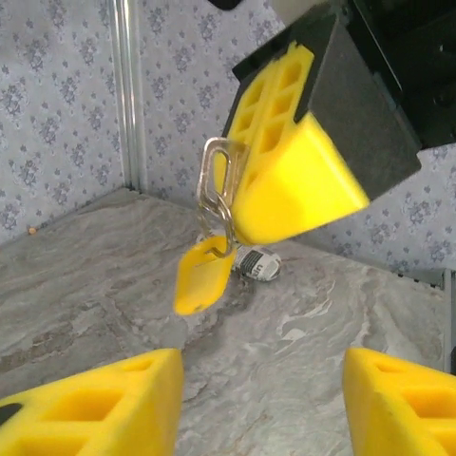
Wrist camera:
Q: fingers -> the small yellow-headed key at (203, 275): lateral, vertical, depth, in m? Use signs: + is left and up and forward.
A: (0.019, 0.007, 0.031)
